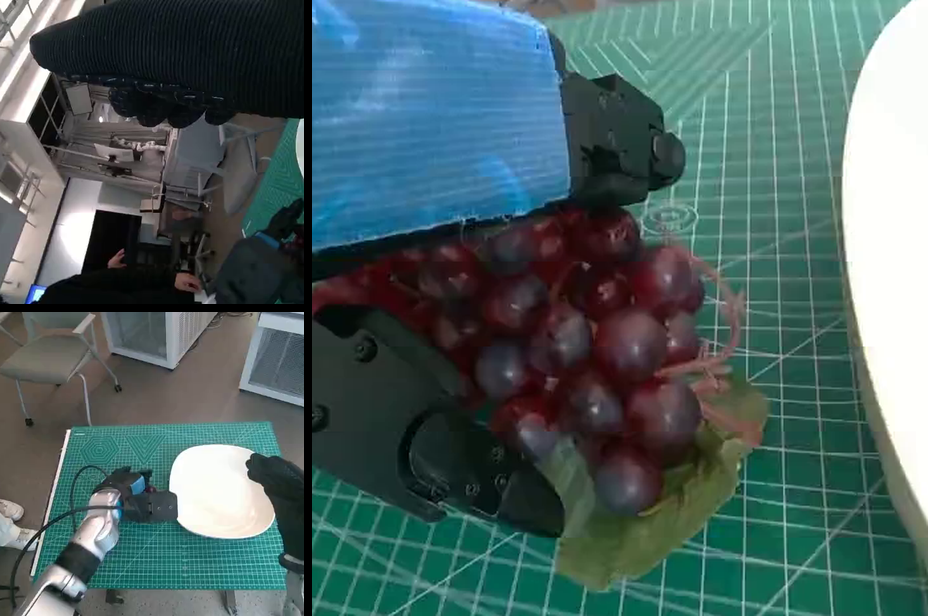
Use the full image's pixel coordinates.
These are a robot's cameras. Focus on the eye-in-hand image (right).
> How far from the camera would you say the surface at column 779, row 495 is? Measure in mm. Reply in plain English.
The distance from the camera to the surface at column 779, row 495 is 135 mm.
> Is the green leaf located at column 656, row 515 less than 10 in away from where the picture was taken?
Yes
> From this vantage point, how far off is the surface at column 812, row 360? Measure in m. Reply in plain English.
The distance between the lens and the surface at column 812, row 360 is 0.157 m.
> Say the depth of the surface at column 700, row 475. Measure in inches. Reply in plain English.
The camera sees the surface at column 700, row 475 at a depth of 4.9 in.
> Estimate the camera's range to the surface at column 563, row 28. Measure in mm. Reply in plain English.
The distance from the camera to the surface at column 563, row 28 is 329 mm.
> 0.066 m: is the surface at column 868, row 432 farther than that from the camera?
Yes
